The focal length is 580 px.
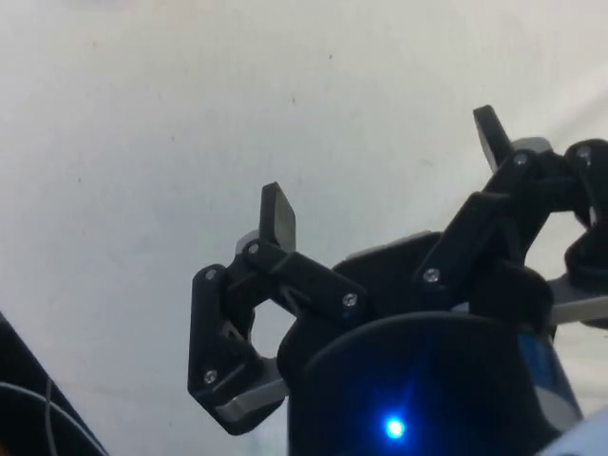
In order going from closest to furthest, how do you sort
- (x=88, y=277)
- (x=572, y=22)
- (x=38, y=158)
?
(x=572, y=22) → (x=38, y=158) → (x=88, y=277)

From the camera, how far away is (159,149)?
588mm

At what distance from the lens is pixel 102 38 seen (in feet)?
1.72

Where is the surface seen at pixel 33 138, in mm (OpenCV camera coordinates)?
(-273, -101, 584)

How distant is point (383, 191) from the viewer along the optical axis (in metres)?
0.61

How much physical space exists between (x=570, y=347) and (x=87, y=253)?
1.971 feet

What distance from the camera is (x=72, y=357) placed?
77.3 centimetres

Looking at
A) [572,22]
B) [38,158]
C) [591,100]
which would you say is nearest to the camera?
[572,22]

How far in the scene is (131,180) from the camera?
2.002ft

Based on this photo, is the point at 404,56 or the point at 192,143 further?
the point at 192,143

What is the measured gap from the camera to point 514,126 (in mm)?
563

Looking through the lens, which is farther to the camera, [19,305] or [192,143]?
[19,305]

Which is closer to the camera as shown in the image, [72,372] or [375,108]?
[375,108]

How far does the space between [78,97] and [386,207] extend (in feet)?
1.07

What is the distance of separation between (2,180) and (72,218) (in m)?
0.08

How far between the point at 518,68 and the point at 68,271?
0.53 meters

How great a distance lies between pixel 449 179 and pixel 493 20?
15.8cm

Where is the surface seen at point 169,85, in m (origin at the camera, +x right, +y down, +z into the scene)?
(-0.129, -0.144, 0.548)

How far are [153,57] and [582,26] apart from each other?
0.38 meters

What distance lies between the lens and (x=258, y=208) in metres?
0.63

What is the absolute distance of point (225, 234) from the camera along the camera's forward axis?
0.65 meters

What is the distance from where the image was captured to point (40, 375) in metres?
0.83

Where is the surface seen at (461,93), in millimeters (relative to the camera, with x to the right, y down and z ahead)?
(146, -136, 545)
